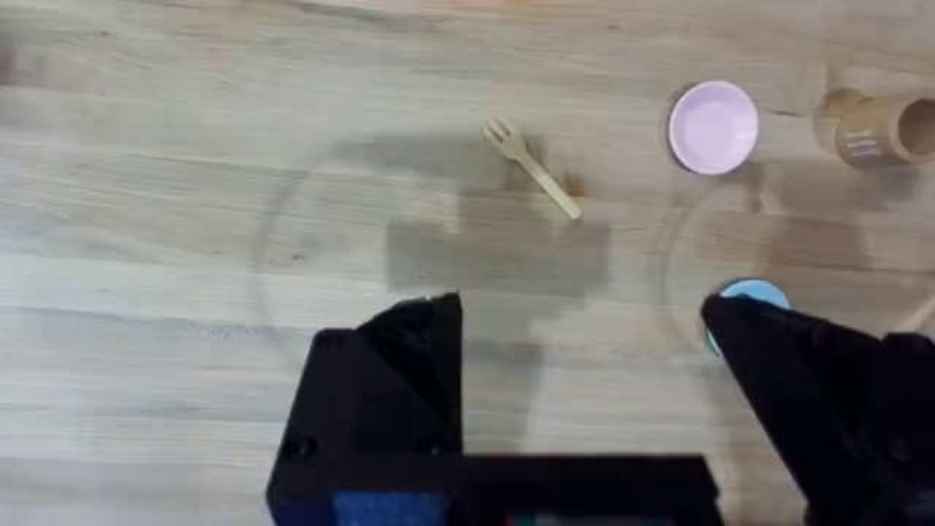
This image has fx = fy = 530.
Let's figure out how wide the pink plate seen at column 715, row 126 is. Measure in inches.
around 3 inches
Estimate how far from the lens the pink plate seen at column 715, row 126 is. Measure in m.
around 0.47 meters
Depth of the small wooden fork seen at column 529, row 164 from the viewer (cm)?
around 46 centimeters
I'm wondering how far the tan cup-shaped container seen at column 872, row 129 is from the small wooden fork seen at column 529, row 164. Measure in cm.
around 28 centimeters
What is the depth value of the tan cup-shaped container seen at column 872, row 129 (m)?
around 0.44 meters
